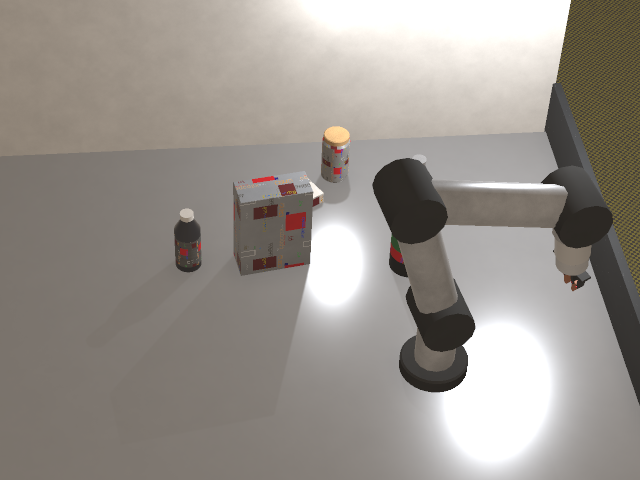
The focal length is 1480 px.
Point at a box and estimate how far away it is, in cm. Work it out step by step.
Position in the image: (272, 222)
Edges: (233, 224), (311, 222)
Size in the image = √((311 − 233)² + (224 − 222)²) = 78 px
True size ≈ 17.0 cm
Distance = focal length × true size ÷ size in the image = 1480 × 17.0 ÷ 78 = 322.6 cm
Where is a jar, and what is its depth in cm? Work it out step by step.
Position in the image: (335, 154)
Edges: (334, 182), (336, 126)
Size in the image = √((336 − 334)² + (182 − 126)²) = 56 px
True size ≈ 13.6 cm
Distance = focal length × true size ÷ size in the image = 1480 × 13.6 ÷ 56 = 359.4 cm
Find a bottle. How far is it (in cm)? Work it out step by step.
Position in the image: (187, 242)
Edges: (174, 240), (200, 240)
Size in the image = 200 − 174 = 26 px
True size ≈ 5.7 cm
Distance = focal length × true size ÷ size in the image = 1480 × 5.7 ÷ 26 = 324.5 cm
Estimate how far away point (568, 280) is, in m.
3.040
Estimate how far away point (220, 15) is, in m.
3.387
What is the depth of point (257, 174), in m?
3.525
